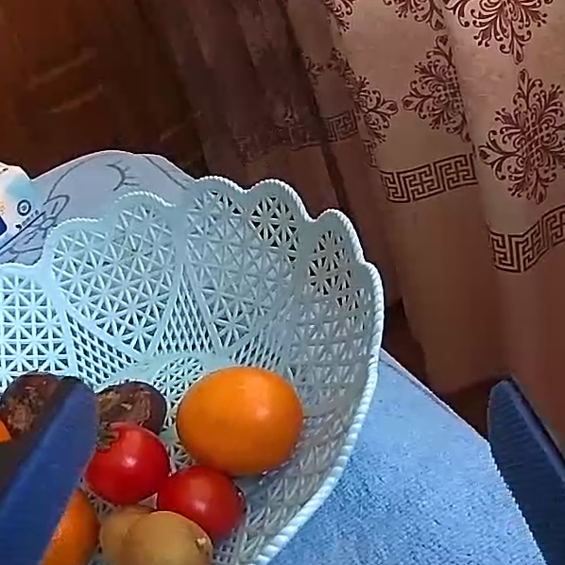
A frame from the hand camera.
Checking the light-blue lattice fruit basket against the red tomato seen at column 196, row 492, the farther from the camera turns out to be the light-blue lattice fruit basket.
The width of the orange seen at column 238, row 419 is 4 cm.
distance from the light-blue lattice fruit basket seen at column 154, row 291 to the orange seen at column 238, row 419 is roughly 11 cm
The depth of the orange seen at column 238, row 419 is 18 cm.
